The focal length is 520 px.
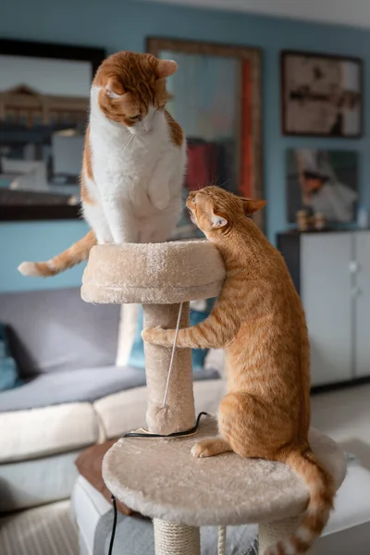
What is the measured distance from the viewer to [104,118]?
3.47ft

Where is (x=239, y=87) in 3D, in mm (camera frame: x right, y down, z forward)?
(374, -1315, 3568)

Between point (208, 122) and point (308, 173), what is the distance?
0.86 m

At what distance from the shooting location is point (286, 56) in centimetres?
367

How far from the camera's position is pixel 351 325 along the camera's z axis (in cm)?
372

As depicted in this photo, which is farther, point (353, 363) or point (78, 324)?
point (353, 363)

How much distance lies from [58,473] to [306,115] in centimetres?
293

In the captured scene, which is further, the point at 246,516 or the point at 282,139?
the point at 282,139

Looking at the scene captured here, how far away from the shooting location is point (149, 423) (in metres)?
1.08

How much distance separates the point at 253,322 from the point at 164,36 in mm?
2921

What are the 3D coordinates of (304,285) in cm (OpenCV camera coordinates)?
(82, 5, 352)

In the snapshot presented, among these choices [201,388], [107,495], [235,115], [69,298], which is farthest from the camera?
[235,115]

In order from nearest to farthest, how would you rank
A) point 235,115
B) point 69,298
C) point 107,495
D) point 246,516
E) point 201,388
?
1. point 246,516
2. point 107,495
3. point 201,388
4. point 69,298
5. point 235,115

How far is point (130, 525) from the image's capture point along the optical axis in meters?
1.46

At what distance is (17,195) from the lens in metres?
3.03

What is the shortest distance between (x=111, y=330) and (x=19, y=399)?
752 mm

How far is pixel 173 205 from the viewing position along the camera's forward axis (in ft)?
3.82

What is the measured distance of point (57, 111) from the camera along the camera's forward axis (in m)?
3.08

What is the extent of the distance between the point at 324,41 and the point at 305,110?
54 cm

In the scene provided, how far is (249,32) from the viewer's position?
3.57 m

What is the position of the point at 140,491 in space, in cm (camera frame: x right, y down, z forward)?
(-7, 35, 84)

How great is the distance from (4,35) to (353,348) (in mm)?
3056

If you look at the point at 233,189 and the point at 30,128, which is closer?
the point at 30,128
